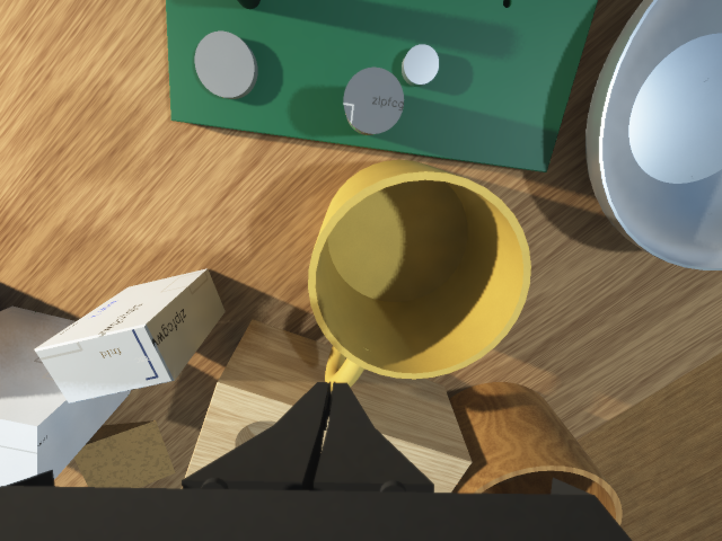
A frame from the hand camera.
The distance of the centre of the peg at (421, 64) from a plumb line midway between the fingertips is 0.13m.
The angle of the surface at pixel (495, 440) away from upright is 1 degree.
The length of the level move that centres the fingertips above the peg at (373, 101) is 0.11m.
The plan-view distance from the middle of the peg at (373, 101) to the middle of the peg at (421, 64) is 0.03m.
